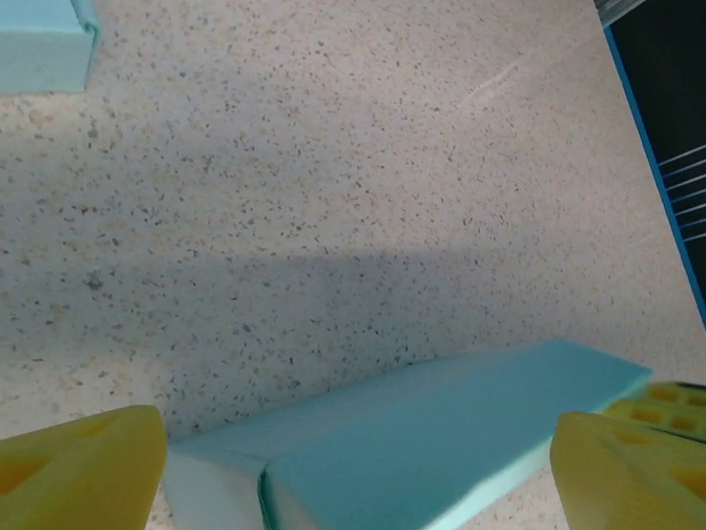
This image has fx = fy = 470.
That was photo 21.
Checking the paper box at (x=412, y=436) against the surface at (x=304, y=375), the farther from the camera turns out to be the surface at (x=304, y=375).
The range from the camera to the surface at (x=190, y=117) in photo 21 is 9.9 in.
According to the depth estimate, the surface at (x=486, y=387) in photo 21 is 6.7 in from the camera.
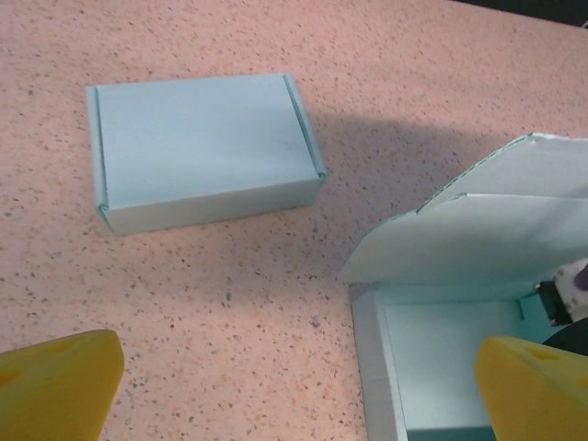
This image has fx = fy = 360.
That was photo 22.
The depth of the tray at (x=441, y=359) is 10.3 in.
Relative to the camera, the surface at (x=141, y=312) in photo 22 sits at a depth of 9.3 in.
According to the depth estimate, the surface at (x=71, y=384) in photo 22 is 2.9 in from the camera.
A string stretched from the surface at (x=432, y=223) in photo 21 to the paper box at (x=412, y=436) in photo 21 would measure 8.6 in.
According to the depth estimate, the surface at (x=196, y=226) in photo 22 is 10.6 in from the camera.
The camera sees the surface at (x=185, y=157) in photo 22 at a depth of 9.6 in.
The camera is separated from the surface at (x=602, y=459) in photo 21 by 3.0 in.
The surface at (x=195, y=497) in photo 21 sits 6.6 in from the camera.
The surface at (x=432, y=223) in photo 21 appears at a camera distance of 13.3 in.
